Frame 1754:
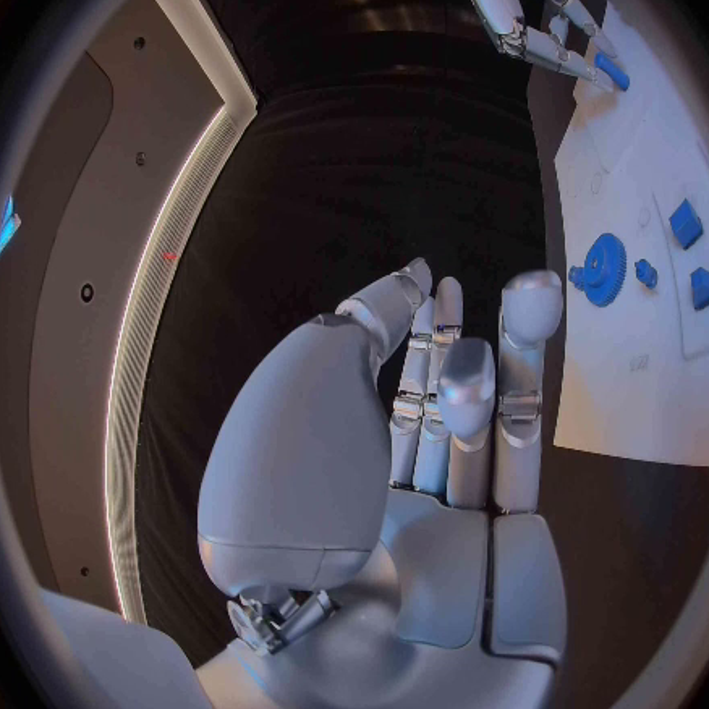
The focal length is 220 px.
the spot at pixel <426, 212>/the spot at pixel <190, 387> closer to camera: the spot at pixel <426, 212>
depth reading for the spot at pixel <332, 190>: 78.1 cm
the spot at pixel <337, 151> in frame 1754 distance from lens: 82.9 cm
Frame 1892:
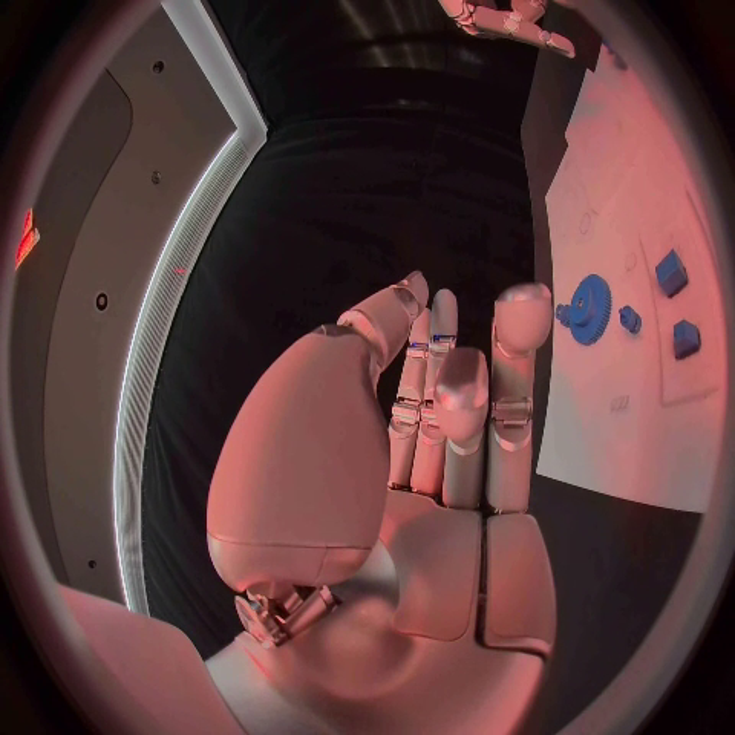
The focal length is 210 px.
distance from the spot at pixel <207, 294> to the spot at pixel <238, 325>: 40.9 cm
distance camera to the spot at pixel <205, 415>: 74.9 cm
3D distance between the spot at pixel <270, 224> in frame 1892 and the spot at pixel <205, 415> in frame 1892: 80.3 cm
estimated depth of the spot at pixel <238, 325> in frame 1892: 79.5 cm
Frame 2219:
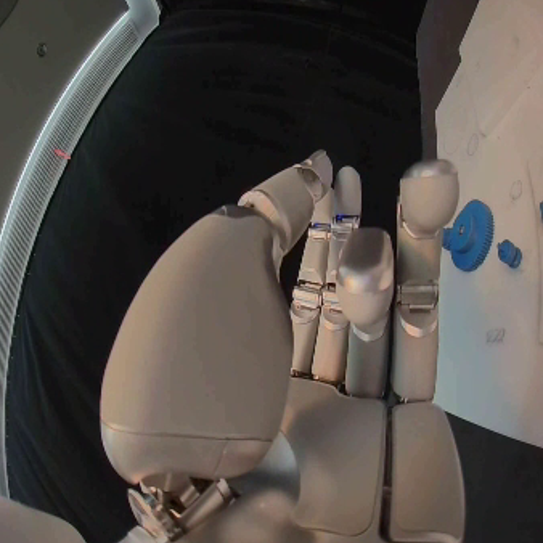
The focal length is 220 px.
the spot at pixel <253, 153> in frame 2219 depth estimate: 69.8 cm
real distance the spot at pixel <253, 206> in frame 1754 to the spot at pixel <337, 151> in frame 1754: 46.4 cm
